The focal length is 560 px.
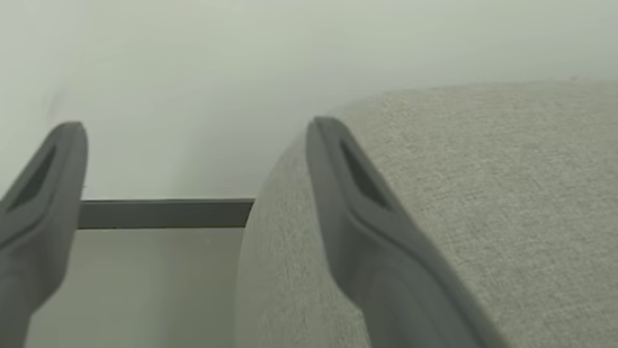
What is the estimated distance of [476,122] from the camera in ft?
1.050

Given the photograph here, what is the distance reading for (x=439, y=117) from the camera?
0.326 metres

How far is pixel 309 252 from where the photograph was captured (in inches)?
11.50

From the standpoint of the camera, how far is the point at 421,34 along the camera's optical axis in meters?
0.597

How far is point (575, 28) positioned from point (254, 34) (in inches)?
12.78

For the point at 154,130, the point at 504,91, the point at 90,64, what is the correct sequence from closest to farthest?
the point at 504,91, the point at 90,64, the point at 154,130

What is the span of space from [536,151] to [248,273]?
17.8 centimetres

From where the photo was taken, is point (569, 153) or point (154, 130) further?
point (154, 130)

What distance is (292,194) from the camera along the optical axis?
0.328m

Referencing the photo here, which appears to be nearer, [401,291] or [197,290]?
[401,291]

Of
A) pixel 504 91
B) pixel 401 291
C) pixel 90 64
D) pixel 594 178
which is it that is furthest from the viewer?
pixel 90 64

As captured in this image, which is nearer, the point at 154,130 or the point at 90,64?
the point at 90,64

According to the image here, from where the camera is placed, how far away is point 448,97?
0.353 m

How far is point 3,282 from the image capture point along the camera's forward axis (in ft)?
0.220

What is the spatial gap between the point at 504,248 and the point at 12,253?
0.689ft

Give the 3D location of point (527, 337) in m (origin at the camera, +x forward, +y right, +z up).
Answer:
(0.216, 0.071, -0.054)

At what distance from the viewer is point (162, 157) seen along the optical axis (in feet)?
2.074

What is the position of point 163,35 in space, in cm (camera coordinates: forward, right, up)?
(53.4, -14.1, 13.8)

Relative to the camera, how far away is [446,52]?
0.616 meters

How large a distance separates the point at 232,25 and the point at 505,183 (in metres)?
0.345

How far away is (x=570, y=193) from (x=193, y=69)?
38.8 centimetres

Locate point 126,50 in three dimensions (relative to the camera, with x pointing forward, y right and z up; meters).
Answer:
(0.535, -0.180, 0.125)

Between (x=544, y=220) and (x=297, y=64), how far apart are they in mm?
373
